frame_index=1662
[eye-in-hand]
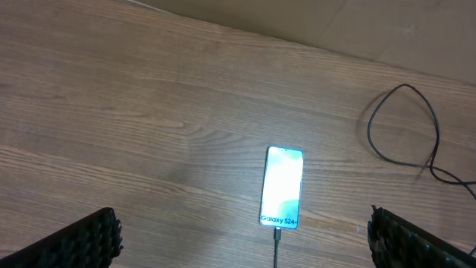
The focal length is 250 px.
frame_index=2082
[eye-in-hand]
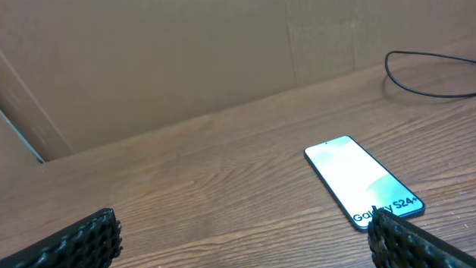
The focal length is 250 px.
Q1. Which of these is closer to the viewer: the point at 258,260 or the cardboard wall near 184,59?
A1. point at 258,260

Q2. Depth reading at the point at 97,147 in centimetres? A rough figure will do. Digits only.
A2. 69

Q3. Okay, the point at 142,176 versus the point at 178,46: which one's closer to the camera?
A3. point at 142,176

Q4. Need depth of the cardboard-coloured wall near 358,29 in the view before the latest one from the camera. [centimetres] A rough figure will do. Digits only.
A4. 51

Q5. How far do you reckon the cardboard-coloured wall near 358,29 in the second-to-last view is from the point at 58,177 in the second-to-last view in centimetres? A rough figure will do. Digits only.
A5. 67

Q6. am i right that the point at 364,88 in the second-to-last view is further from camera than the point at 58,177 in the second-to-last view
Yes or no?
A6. yes

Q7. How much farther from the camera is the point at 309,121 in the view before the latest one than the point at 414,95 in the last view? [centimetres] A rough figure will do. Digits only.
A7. 10

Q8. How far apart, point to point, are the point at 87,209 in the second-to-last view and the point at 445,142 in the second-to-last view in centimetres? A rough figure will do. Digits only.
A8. 78

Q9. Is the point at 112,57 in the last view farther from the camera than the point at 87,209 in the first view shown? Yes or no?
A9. yes

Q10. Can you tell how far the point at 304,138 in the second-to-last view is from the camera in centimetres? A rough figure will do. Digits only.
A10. 53

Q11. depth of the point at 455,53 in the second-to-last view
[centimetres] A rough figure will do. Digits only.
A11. 52

